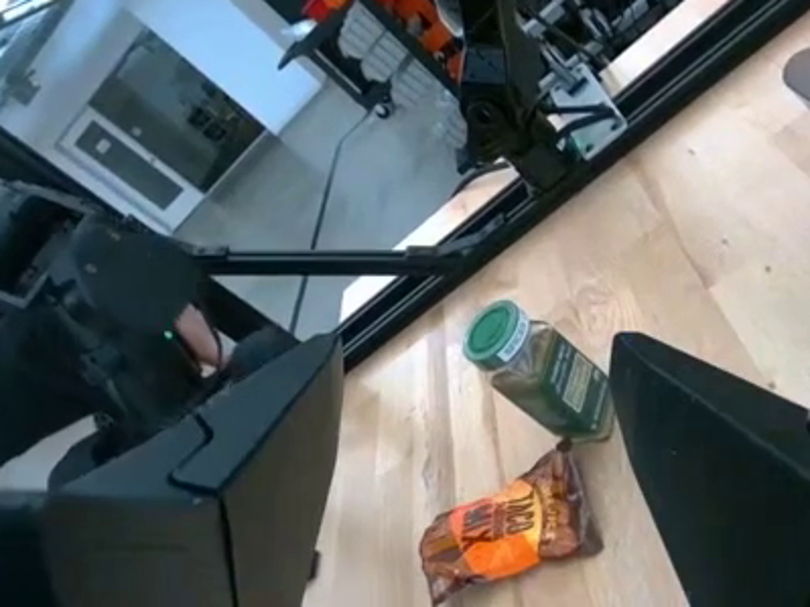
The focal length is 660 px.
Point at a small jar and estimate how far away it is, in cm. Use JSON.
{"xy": [545, 374], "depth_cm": 39.7}
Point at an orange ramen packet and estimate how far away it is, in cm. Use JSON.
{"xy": [522, 526], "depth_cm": 40.5}
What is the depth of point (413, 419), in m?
0.604
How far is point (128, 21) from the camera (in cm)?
493.8
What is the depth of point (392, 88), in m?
2.839
